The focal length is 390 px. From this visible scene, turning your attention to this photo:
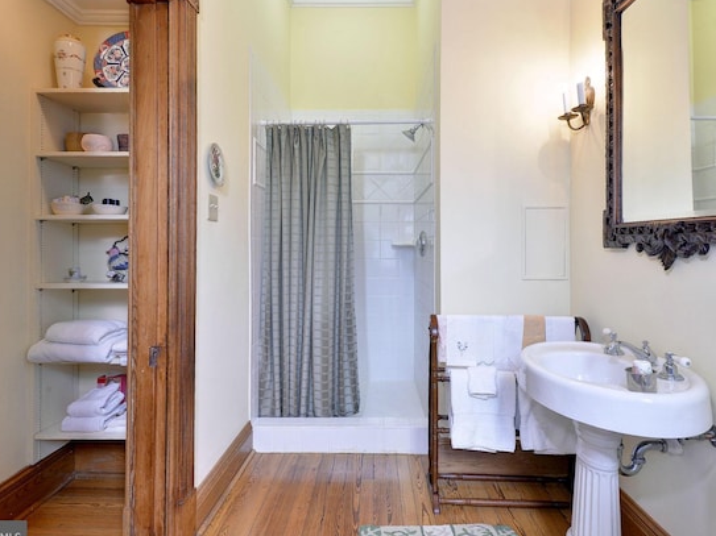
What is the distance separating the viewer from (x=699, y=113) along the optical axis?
123cm

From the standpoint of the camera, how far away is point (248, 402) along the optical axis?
220 centimetres

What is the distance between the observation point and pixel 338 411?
95.5 inches

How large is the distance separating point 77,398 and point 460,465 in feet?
6.42

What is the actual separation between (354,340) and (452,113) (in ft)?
4.62

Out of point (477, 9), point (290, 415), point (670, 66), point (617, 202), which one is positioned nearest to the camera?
point (670, 66)

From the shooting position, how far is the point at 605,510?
128 centimetres

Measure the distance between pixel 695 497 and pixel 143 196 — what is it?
6.70 feet

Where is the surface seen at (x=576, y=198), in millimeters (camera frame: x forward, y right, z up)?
(1926, 1070, 342)

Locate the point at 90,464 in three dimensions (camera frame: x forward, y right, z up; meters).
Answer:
(2.01, -1.37, -1.01)

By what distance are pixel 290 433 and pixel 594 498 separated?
1469mm

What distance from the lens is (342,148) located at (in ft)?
7.88

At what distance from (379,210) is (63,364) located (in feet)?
7.34

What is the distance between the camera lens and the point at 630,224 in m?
1.51

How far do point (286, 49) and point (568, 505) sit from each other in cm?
347

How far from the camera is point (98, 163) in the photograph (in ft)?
6.35

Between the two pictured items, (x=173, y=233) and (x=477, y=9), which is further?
(x=477, y=9)

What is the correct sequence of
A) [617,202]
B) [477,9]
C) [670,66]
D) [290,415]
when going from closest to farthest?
[670,66]
[617,202]
[477,9]
[290,415]

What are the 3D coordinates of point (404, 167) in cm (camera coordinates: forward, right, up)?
(314, 37, 80)

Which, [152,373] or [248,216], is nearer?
[152,373]

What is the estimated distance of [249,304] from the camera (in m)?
2.24

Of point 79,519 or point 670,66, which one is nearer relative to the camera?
point 670,66

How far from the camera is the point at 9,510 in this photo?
5.42 feet
